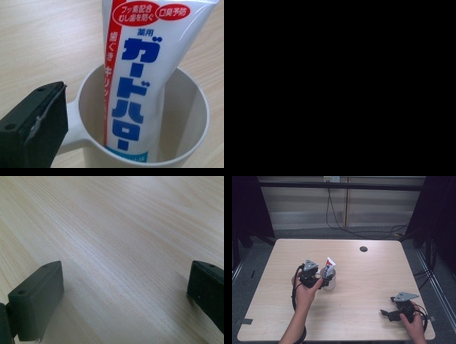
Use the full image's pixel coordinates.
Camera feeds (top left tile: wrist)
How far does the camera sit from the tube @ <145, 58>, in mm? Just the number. 114
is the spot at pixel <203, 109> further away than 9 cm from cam Yes
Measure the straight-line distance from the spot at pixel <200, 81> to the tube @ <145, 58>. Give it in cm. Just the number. 18.3
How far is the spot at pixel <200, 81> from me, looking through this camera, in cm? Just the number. 27.3
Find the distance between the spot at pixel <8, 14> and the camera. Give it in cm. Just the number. 33.6
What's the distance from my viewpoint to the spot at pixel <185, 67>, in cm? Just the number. 28.7
